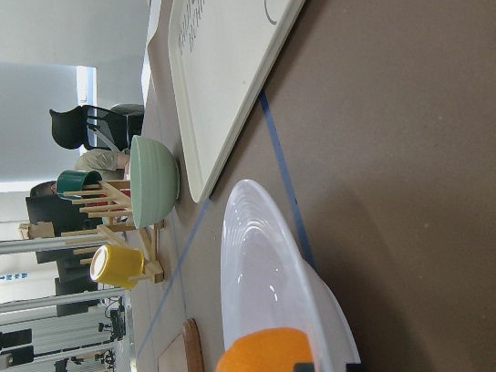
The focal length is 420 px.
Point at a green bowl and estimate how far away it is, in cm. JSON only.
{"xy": [155, 181], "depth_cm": 56.1}
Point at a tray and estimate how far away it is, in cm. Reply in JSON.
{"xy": [235, 8], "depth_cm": 36.3}
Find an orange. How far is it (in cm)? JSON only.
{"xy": [266, 353], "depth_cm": 18.4}
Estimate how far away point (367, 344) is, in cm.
20.5
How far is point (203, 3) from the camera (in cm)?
45.7
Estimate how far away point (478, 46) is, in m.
0.14
